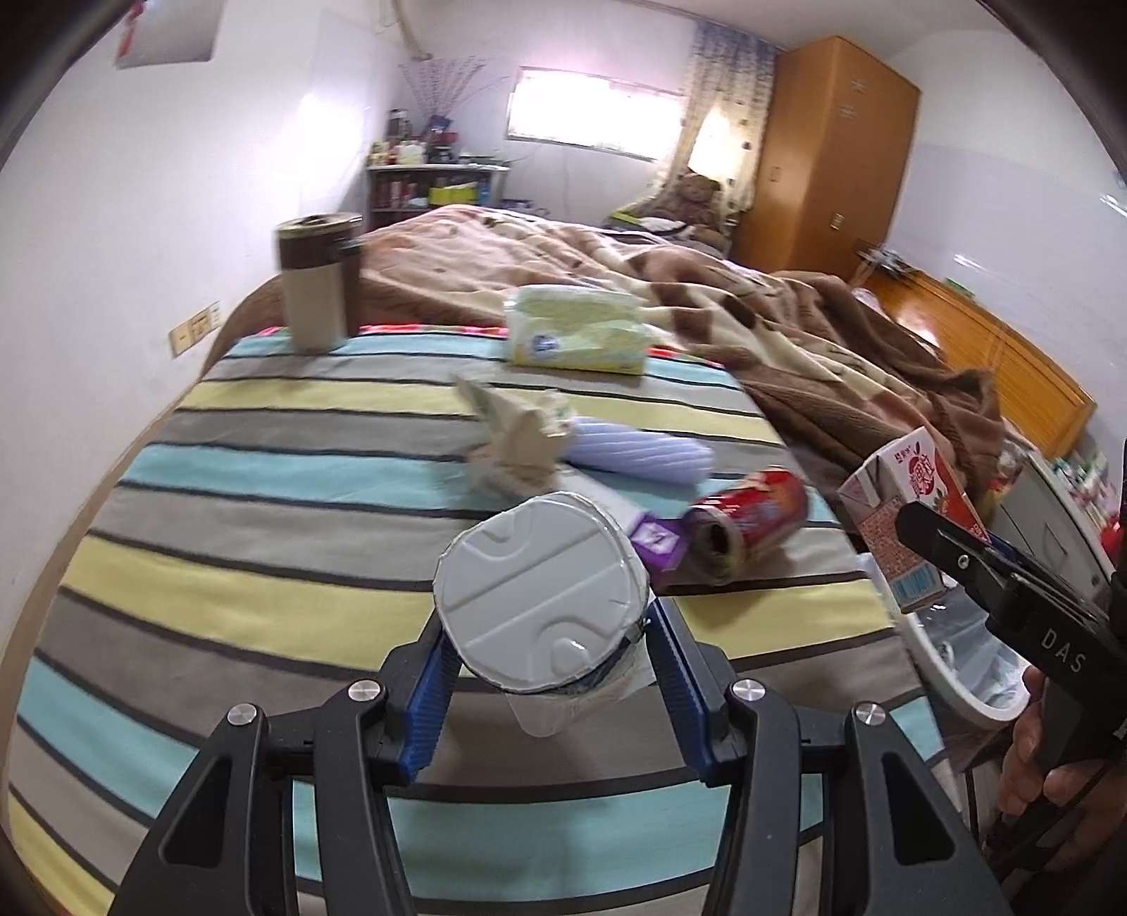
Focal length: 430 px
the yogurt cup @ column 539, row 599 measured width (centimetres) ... 4
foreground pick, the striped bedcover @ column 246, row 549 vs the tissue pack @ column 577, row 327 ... striped bedcover
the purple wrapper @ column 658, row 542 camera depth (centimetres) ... 23
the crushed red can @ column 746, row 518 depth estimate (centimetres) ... 21
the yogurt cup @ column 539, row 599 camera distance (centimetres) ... 9
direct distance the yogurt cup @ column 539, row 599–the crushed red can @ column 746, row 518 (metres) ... 0.16
